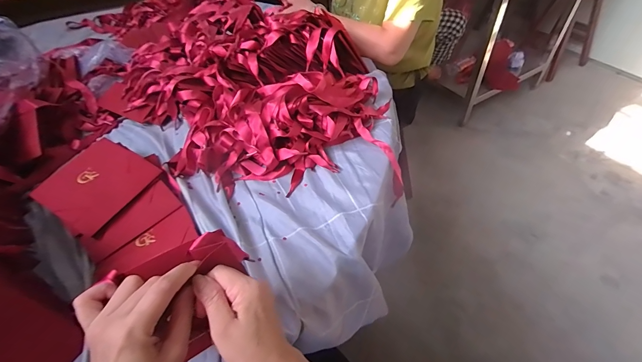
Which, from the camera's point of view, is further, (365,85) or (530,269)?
(530,269)

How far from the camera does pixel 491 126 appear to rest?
1.86 metres

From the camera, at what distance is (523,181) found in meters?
1.57

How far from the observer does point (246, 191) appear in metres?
0.53

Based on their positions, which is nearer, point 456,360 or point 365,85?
point 365,85

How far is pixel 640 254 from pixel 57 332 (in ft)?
6.13

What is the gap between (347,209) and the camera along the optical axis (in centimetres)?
49.2

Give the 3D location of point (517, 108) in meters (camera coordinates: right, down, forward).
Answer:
(1.198, -0.442, 1.948)

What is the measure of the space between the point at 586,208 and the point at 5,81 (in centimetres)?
203.4

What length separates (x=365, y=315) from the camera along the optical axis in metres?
0.53

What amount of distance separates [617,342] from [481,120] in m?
1.22

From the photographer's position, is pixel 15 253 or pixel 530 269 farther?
pixel 530 269

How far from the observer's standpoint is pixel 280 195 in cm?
52.3

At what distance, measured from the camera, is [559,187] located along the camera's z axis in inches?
59.93

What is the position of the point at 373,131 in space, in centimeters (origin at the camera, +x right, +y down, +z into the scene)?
(10.0, -9.4, 61.1)

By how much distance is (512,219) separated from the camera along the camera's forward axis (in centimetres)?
137.2

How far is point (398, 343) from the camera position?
1.11m

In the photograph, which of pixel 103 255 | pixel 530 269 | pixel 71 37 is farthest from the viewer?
pixel 530 269

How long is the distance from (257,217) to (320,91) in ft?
0.80

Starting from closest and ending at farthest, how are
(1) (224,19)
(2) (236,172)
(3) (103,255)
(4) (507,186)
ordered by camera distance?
(3) (103,255)
(2) (236,172)
(1) (224,19)
(4) (507,186)

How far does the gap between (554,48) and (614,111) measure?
1.595 ft

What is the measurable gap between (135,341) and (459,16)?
64.76 inches

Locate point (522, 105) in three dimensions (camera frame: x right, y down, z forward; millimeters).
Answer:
(1237, -464, 1953)
